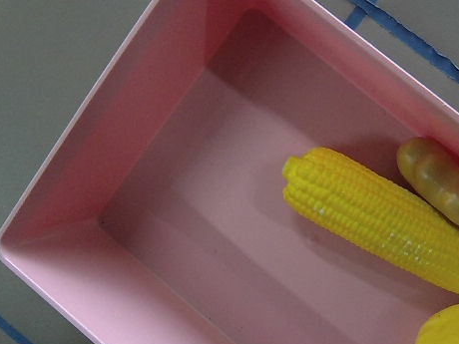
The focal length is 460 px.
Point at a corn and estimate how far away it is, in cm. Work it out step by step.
Position in the image: (331, 190)
Endpoints: (392, 263), (426, 202)
Apparent span = sqrt((426 - 392)^2 + (263 - 202)^2) = 70 px
Actual span ≈ 4.7 cm
Depth = focal length * actual span / apparent span = 460 * 4.7 / 70 = 30.9 cm
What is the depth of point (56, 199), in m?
0.32
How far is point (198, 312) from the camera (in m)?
0.38
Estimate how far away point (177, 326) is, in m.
0.35
